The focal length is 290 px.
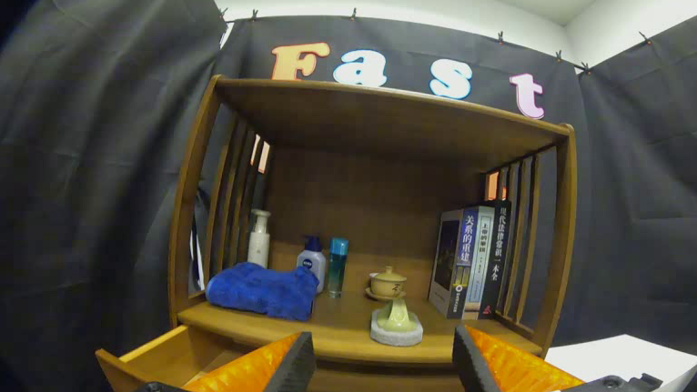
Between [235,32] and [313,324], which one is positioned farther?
[235,32]

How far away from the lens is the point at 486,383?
0.253 ft

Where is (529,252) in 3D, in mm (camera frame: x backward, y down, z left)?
(-447, 117, -323)

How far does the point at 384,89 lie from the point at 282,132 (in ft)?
1.04

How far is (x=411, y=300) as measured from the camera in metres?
0.66

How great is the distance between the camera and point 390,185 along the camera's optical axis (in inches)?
29.30

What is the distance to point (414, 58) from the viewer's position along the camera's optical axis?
1281mm

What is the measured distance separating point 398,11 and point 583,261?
2.00 metres

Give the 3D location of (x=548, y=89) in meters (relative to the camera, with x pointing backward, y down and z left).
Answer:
(-1.234, -0.692, -1.079)

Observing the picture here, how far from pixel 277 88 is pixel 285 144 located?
1.064ft

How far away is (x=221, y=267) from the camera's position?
0.50 metres

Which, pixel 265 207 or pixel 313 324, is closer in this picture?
pixel 313 324

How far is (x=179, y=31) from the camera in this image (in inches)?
33.56

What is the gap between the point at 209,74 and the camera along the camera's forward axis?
1.16m

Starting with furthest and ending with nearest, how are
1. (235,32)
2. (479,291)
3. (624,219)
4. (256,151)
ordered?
(235,32)
(624,219)
(256,151)
(479,291)

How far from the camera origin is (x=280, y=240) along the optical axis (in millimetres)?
733

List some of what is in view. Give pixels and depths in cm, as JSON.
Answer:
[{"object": "teal can", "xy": [337, 266], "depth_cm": 66.0}, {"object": "white bottle", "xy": [260, 238], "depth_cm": 63.4}, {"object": "folded blue cloth", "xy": [263, 291], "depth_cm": 43.9}, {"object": "little lidded teacup", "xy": [387, 282], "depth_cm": 62.9}]

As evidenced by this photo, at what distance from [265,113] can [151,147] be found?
2.307ft
